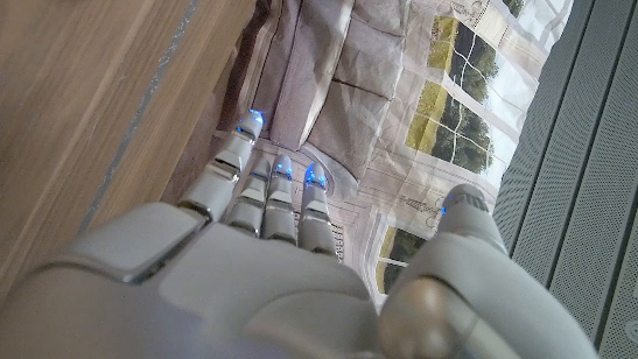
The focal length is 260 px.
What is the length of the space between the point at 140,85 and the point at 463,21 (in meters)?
0.743

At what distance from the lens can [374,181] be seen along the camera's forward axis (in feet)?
2.086

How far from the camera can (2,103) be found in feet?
0.471

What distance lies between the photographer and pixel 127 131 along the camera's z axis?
0.288m

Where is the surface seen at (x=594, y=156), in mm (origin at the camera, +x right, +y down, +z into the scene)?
(1327, -101, 1320)

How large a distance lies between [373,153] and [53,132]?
0.545 metres

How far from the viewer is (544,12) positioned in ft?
2.649

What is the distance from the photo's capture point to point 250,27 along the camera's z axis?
1.895 feet

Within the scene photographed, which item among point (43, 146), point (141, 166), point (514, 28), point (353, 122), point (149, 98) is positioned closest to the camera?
point (43, 146)

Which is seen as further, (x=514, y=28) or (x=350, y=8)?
(x=514, y=28)

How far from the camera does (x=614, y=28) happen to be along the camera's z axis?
5.022ft

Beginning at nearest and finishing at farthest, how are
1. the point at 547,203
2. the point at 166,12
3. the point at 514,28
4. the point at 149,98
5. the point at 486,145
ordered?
the point at 166,12 → the point at 149,98 → the point at 486,145 → the point at 514,28 → the point at 547,203

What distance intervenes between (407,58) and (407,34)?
3.02 inches

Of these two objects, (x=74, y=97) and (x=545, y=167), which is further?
(x=545, y=167)

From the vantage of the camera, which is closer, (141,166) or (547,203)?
(141,166)

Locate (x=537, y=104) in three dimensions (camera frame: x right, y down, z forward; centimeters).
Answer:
(128.9, -41.2, 160.3)

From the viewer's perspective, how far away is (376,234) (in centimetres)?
66.1

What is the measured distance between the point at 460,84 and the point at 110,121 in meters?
0.720

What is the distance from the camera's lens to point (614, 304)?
1044 mm

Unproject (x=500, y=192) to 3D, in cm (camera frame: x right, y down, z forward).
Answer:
(102.6, 7.1, 152.3)

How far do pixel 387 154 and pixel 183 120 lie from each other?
0.437 meters

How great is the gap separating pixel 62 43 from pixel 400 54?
62.5 centimetres

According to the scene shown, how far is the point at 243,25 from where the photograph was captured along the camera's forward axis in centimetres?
55.3
